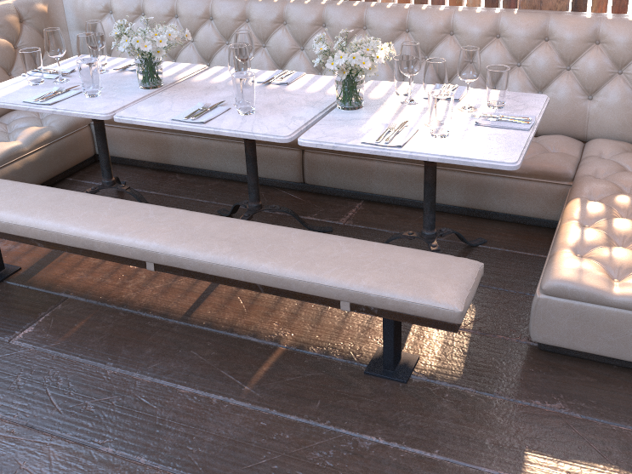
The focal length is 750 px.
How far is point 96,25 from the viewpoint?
348 centimetres

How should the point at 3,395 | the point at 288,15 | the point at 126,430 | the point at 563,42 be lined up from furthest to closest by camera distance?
the point at 288,15 > the point at 563,42 > the point at 3,395 > the point at 126,430

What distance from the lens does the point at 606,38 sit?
347 centimetres

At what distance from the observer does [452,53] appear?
3764 millimetres

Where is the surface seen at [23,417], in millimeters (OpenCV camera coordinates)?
(-925, 567, 2467)

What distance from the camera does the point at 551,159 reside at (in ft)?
10.9

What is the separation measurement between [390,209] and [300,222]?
488 mm

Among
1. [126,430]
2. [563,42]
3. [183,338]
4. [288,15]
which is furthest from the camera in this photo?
[288,15]

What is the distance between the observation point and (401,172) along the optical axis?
359 centimetres

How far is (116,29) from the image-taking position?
322cm

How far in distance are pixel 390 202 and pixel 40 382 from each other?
1.82 m

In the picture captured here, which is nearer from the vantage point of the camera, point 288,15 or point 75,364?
point 75,364

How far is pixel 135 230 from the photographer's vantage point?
2714 mm

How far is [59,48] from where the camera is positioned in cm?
338

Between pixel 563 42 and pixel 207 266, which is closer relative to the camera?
pixel 207 266

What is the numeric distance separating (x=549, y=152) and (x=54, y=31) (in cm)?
230

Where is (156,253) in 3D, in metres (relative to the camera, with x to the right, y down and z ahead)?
(-0.54, 0.05, 2.61)

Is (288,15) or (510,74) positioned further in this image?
(288,15)

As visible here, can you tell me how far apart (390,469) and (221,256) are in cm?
86

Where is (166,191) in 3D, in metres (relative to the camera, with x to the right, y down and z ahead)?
(-0.79, -0.24, 3.98)

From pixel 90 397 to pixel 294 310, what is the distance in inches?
31.7

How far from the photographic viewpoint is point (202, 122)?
287 centimetres

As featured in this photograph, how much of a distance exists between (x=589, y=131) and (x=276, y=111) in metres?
1.62
